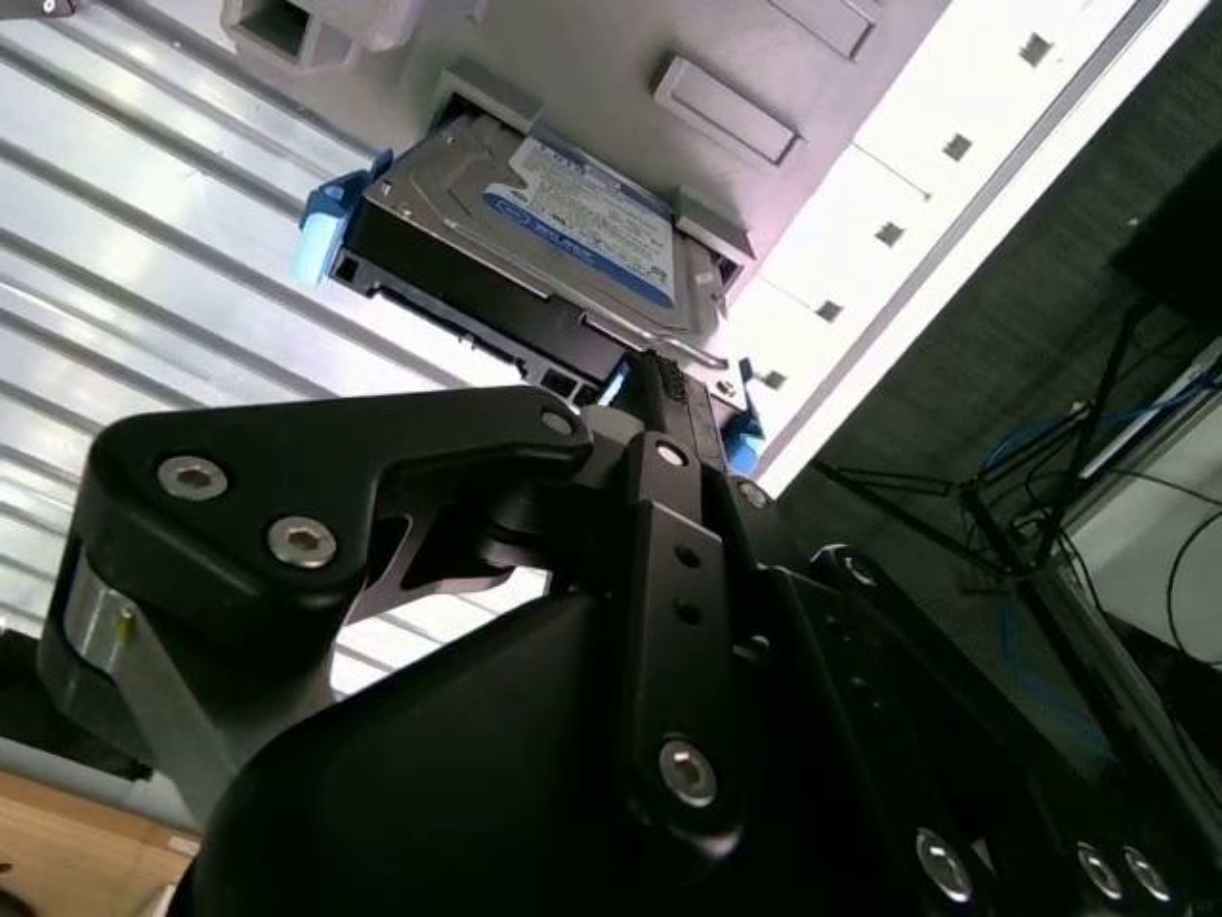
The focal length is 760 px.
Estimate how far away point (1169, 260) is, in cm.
108.9
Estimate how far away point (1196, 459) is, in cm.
114.8
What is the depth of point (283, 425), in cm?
9.0
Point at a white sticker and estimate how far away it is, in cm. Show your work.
Pixel: (575, 205)
Endpoints: (513, 167), (673, 263)
Size in pixels = sqrt((673 - 513)**2 + (263 - 167)**2) = 187 px
Physical size ~ 5.7 cm
Distance = focal length * physical size / size in pixels = 760 * 5.7 / 187 = 23.2 cm
